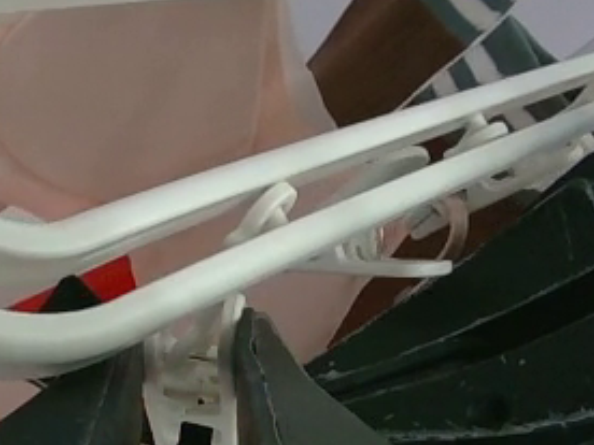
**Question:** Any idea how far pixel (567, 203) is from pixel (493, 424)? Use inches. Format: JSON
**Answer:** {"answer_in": 2.1}

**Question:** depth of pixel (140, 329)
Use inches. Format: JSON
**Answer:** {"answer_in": 4.3}

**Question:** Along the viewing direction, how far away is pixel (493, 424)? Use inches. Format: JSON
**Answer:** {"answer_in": 7.8}

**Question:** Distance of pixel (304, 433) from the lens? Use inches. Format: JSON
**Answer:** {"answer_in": 3.6}

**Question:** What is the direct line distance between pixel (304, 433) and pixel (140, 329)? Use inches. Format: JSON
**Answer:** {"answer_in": 1.1}

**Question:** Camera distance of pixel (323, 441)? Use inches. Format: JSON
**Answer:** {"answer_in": 3.5}

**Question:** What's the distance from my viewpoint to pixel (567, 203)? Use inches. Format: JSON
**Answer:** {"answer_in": 8.0}

